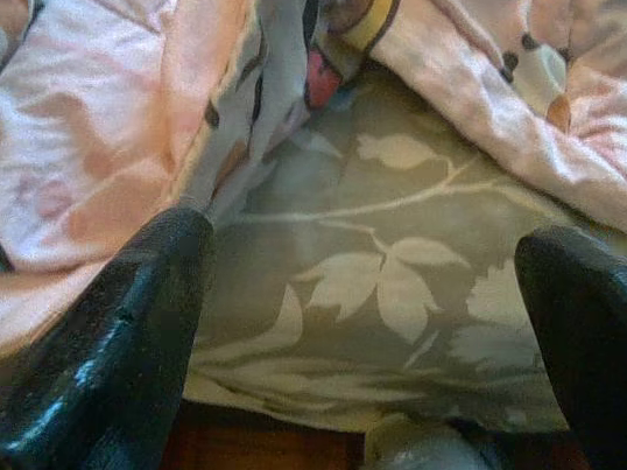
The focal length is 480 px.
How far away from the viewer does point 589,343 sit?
0.243ft

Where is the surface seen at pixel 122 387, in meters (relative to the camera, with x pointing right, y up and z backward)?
(-0.025, -0.020, -0.062)

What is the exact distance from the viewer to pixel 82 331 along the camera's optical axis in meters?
0.06

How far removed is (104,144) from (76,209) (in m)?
0.04

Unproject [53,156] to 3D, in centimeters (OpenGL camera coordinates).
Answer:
(-12.4, 3.7, -22.5)

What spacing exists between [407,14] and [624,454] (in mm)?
224

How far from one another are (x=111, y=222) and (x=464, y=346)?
19.3 cm

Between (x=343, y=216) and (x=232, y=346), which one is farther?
(x=232, y=346)

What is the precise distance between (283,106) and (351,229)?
0.239 ft

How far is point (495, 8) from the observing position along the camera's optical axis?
24.5 centimetres

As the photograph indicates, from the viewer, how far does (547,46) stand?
0.833ft

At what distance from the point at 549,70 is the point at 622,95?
0.04 m

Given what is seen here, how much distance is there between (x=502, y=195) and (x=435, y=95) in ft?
0.21

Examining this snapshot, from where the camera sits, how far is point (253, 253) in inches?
9.67

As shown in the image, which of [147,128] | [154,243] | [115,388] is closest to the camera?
[115,388]

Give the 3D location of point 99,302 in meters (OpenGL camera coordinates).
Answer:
(-0.030, -0.009, -0.066)

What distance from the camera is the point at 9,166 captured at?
21.8 centimetres

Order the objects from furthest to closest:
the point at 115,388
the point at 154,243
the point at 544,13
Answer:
1. the point at 544,13
2. the point at 154,243
3. the point at 115,388

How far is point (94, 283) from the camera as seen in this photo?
0.234ft

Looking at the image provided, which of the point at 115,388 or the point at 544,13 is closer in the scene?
the point at 115,388

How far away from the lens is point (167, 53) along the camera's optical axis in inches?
8.52

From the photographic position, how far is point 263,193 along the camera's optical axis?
248 millimetres

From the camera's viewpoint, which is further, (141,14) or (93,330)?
(141,14)
